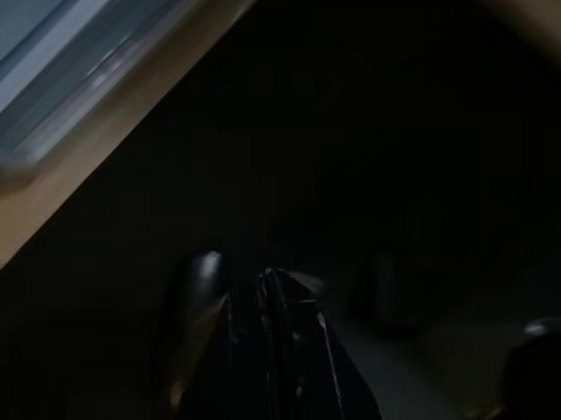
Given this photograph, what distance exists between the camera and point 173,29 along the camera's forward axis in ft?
1.683

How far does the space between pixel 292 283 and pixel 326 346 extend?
0.048ft

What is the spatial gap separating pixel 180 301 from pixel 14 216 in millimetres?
204

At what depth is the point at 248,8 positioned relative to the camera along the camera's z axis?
0.586m

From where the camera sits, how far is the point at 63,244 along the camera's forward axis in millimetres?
559

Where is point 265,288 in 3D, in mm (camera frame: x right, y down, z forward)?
(-3, 14, 93)

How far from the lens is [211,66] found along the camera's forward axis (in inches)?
22.89

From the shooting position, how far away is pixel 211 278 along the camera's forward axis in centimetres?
59.3

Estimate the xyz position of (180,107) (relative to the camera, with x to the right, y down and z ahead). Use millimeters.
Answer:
(-110, -114, 577)

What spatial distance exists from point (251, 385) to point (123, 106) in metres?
0.532

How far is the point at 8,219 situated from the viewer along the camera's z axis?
21.10 inches

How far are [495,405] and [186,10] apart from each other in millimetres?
460

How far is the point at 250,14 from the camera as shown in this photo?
586 mm

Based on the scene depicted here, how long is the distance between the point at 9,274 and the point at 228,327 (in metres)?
0.546

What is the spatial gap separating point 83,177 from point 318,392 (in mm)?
538

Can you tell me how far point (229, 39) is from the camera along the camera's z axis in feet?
1.914

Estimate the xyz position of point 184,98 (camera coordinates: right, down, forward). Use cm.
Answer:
(-10.6, -12.3, 57.7)

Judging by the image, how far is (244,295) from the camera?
93 mm
